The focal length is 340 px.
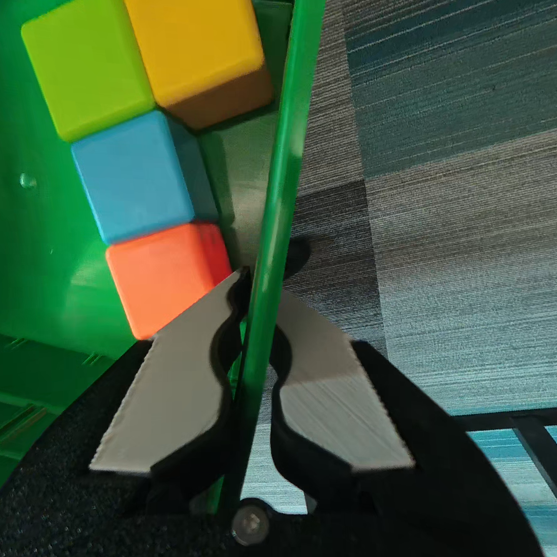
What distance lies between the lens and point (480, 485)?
0.200 feet

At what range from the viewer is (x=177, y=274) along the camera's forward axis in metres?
0.134

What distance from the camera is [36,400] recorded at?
14.0 centimetres

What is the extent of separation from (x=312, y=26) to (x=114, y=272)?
10.9 centimetres

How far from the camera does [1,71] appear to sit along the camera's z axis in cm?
16.2

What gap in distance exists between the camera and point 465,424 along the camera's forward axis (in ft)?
4.245

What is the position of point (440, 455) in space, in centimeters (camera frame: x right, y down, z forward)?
(3.2, 3.5, 6.6)

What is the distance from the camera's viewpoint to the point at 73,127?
0.126 meters

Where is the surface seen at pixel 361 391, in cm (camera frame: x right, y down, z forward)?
(1.9, 2.8, 8.0)

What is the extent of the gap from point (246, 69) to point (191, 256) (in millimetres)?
67

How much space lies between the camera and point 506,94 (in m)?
0.903

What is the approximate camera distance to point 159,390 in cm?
7.6

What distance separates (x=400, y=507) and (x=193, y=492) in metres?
0.041

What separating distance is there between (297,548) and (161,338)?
64 mm

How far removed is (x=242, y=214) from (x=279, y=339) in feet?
0.274

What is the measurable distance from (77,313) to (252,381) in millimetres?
142

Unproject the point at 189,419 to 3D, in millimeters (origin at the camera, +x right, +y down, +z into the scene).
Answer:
(-20, 31, 69)

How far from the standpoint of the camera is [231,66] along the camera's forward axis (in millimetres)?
119
